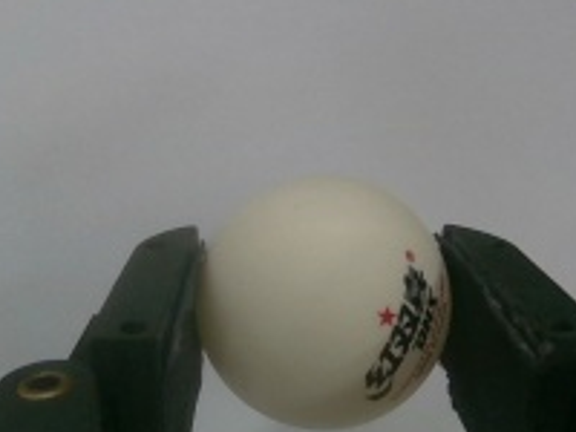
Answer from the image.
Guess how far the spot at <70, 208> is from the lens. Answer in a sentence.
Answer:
The spot at <70, 208> lies at roughly 8 inches from the camera.
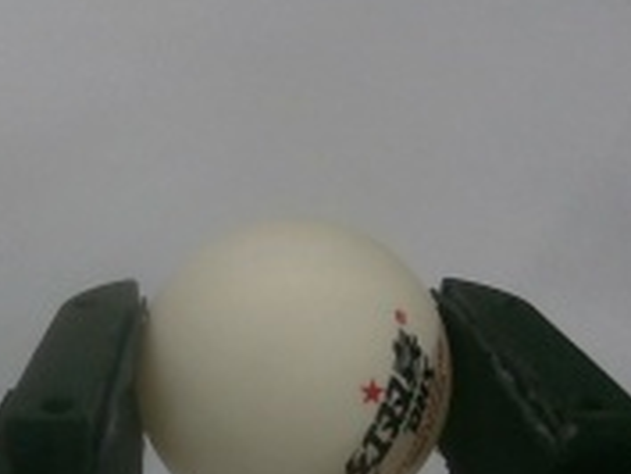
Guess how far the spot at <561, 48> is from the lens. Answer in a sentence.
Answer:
The spot at <561, 48> lies at roughly 13 inches from the camera.
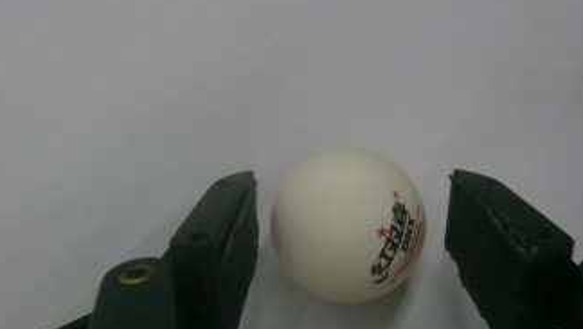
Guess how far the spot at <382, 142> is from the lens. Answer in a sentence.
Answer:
The spot at <382, 142> lies at roughly 6 inches from the camera.
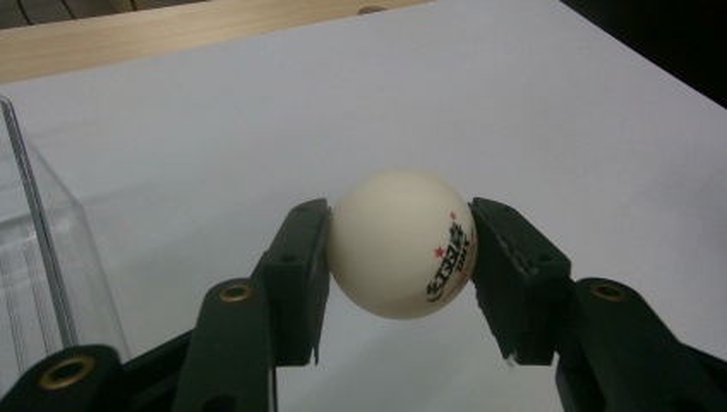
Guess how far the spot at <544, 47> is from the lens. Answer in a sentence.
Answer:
The spot at <544, 47> lies at roughly 16 inches from the camera.
